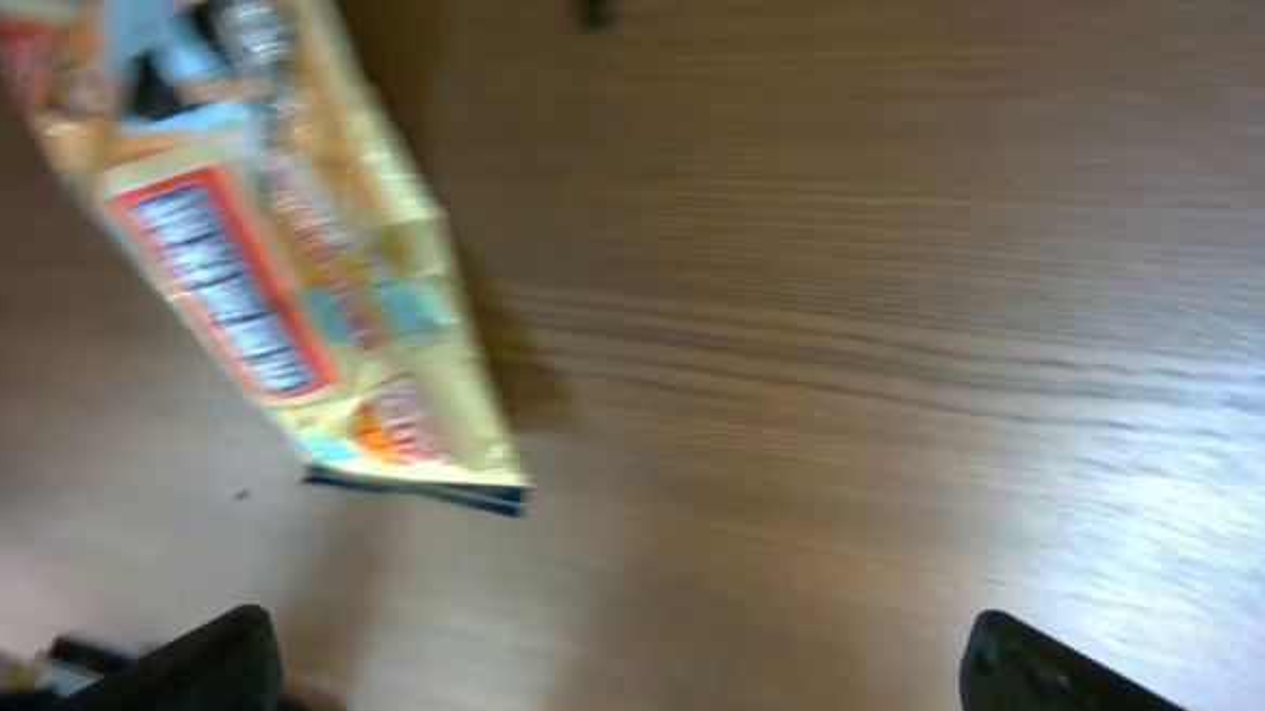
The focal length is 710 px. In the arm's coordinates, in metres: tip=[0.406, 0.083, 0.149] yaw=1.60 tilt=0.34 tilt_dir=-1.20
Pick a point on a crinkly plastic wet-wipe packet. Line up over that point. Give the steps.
Crinkly plastic wet-wipe packet: at (217, 137)
Spot straight below the gripper: (779, 256)
Offset right in the image ≈ -0.161 m
Offset up in the image ≈ 0.036 m
Image right, in the arm's axes = (cos(yaw), sin(yaw)) = (cos(1.60), sin(1.60)) = (-0.029, 1.000)
Image up, in the arm's axes = (-sin(yaw), cos(yaw)) = (-1.000, -0.029)
Move = offset right × image right + offset up × image up = -0.161 × (-0.029, 1.000) + 0.036 × (-1.000, -0.029) = (-0.031, -0.162) m
New position = tip + move = (0.406, 0.083) + (-0.031, -0.162) = (0.375, -0.079) m
Length of the move = √((-0.031)² + (-0.162)²) = 0.165 m
Lined up to begin with (within 0.02 m)? 0.165 ≥ 0.02, so no
